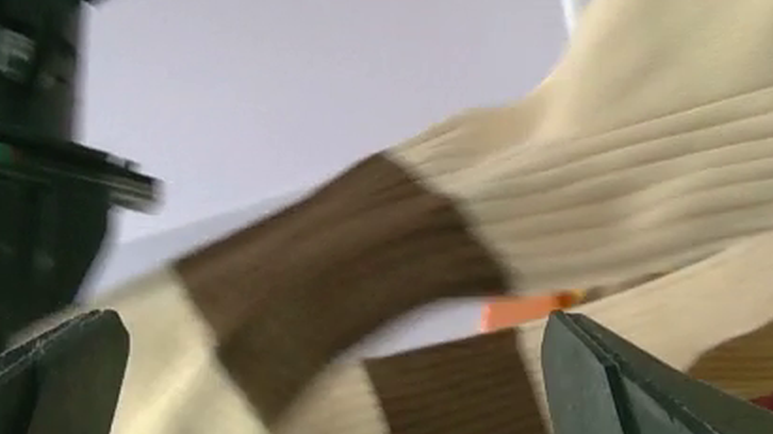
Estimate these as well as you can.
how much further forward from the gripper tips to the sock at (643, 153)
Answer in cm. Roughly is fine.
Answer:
5 centimetres
